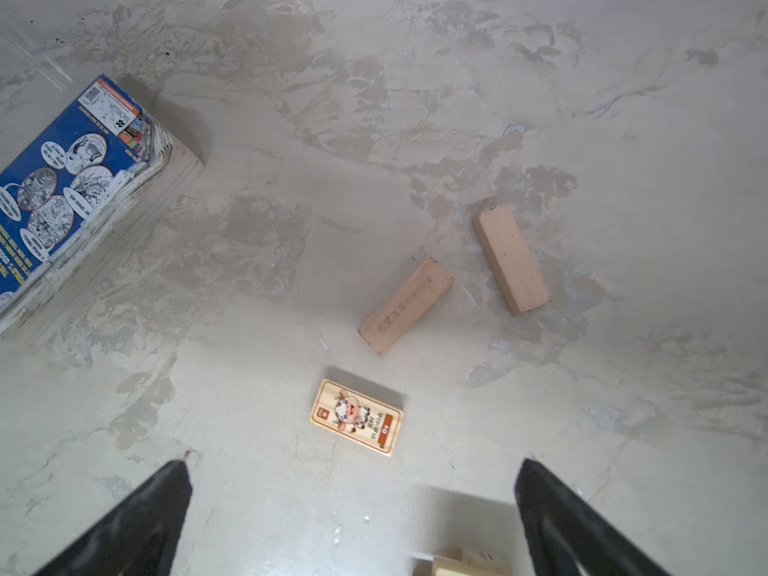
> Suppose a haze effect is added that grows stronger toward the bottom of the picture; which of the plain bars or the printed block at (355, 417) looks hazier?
the printed block
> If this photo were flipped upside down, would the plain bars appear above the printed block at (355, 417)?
no
